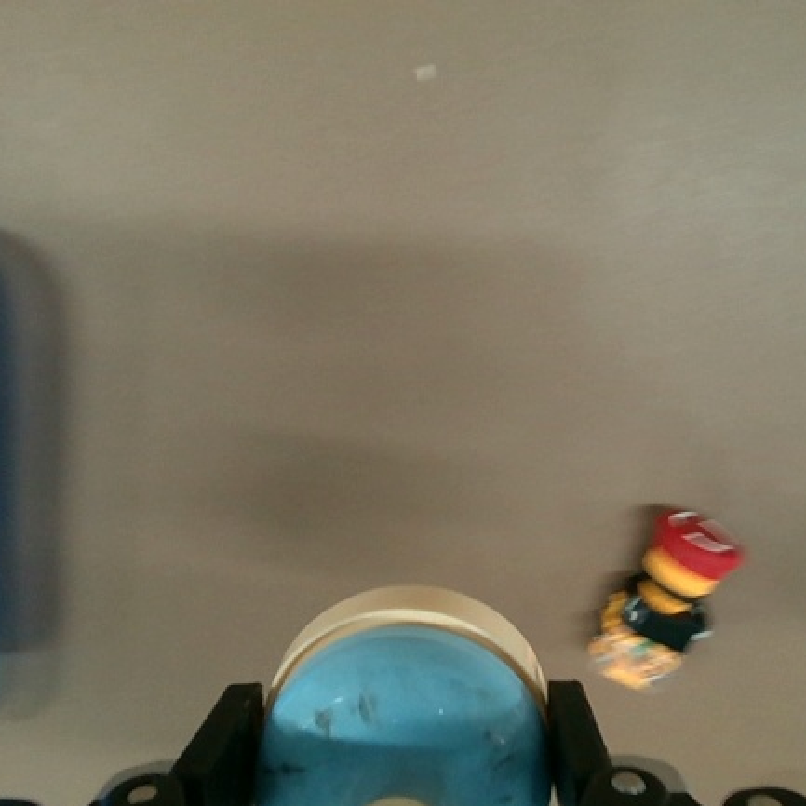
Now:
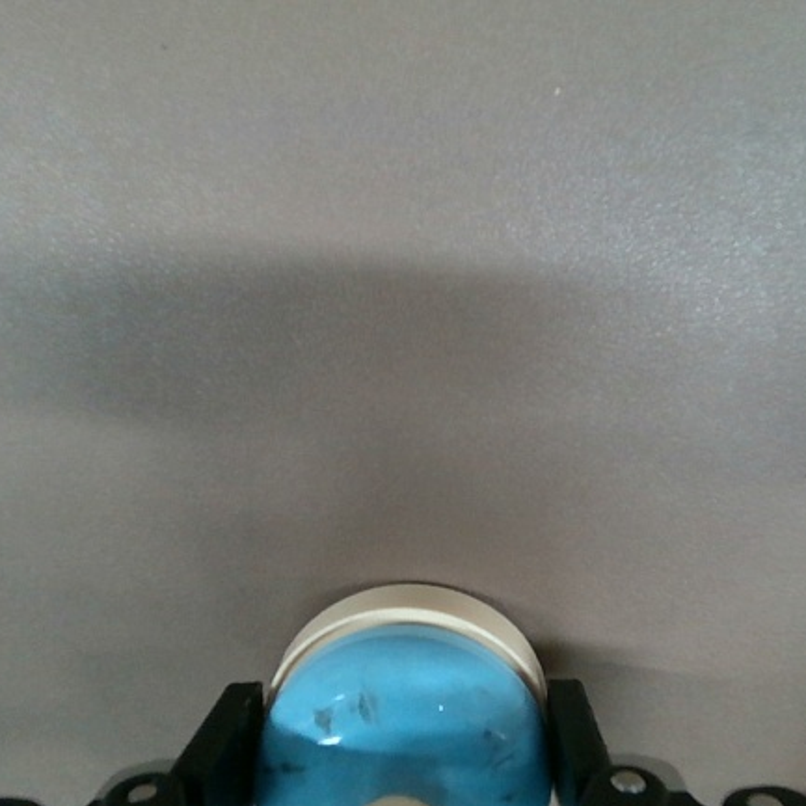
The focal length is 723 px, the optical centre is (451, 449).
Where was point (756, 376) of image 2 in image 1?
[614, 288]
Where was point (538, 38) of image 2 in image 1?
[510, 125]
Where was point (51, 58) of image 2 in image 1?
[278, 131]
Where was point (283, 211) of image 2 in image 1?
[388, 205]
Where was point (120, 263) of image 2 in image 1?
[307, 230]
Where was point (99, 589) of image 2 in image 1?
[290, 394]
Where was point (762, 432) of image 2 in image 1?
[617, 315]
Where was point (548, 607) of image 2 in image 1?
[514, 403]
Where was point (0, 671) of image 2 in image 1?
[237, 438]
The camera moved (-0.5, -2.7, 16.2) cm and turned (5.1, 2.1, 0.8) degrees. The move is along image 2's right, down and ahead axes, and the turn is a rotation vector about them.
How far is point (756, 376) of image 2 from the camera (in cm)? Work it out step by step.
Same point in image 1: (614, 288)
Lens distortion: small
Without the rotation = (614, 288) rotated by (-5.1, -2.1, -0.8) degrees = (582, 353)
Shift in x = 582 - 756 = -174 px
Pixels from centre = 582 - 451 = 131 px
Depth = (focal length * move right - pixels from centre * move ahead) / shift = (723 * (-0.5) - 131 * 16.2) / (-174) = (-361.5 - 2122.2) / (-174) = -2483.7 / (-174) = 14.3 cm
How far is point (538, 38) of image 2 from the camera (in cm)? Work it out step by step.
Same point in image 1: (510, 125)
Lens distortion: small
Without the rotation = (510, 125) rotated by (-5.1, -2.1, -0.8) degrees = (478, 200)
Shift in y = 200 - 38 = 162 px
Pixels from centre = 200 - 449 = -249 px
Depth = (focal length * move down - pixels from centre * move ahead) / shift = (723 * (-2.7) - (-249) * 16.2) / 162 = (-1952.1 - (-4033.8)) / 162 = 2081.7 / 162 = 12.8 cm
